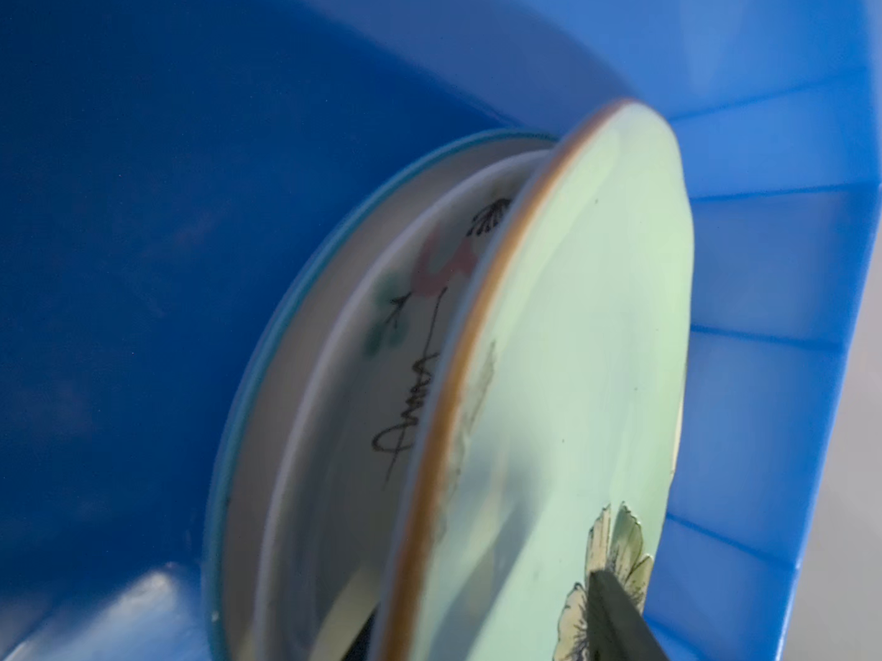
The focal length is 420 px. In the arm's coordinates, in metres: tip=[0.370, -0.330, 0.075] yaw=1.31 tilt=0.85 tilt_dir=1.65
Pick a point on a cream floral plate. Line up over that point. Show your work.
Cream floral plate: pixel (471, 578)
Where the gripper would land: (493, 604)
Gap right in the picture ≈ -0.010 m
Gap up in the picture ≈ 0.015 m
Picture right, in the arm's axes = (cos(yaw), sin(yaw)) = (cos(1.31), sin(1.31)) = (0.258, 0.966)
Picture up, in the arm's axes = (-sin(yaw), cos(yaw)) = (-0.966, 0.258)
Move = gap right × picture right + gap up × picture up = -0.010 × (0.258, 0.966) + 0.015 × (-0.966, 0.258) = (-0.017, -0.006) m
New position = tip + move = (0.370, -0.330) + (-0.017, -0.006) = (0.353, -0.336) m
Distance to move = √((-0.017)² + (-0.006)²) = 0.018 m
Lined up before the move (within 0.02 m)? 0.018 < 0.02, so yes
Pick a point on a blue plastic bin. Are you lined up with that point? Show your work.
Blue plastic bin: pixel (135, 148)
Where the gripper would land: (493, 604)
Gap right in the picture ≈ -0.042 m
Gap up in the picture ≈ 0.089 m
Picture right, in the arm's axes = (cos(yaw), sin(yaw)) = (cos(1.31), sin(1.31)) = (0.258, 0.966)
Picture up, in the arm's axes = (-sin(yaw), cos(yaw)) = (-0.966, 0.258)
Move = gap right × picture right + gap up × picture up = -0.042 × (0.258, 0.966) + 0.089 × (-0.966, 0.258) = (-0.097, -0.018) m
New position = tip + move = (0.370, -0.330) + (-0.097, -0.018) = (0.273, -0.348) m
Distance to move = √((-0.097)² + (-0.018)²) = 0.099 m
Lined up (within 0.02 m)? 0.099 ≥ 0.02, so no
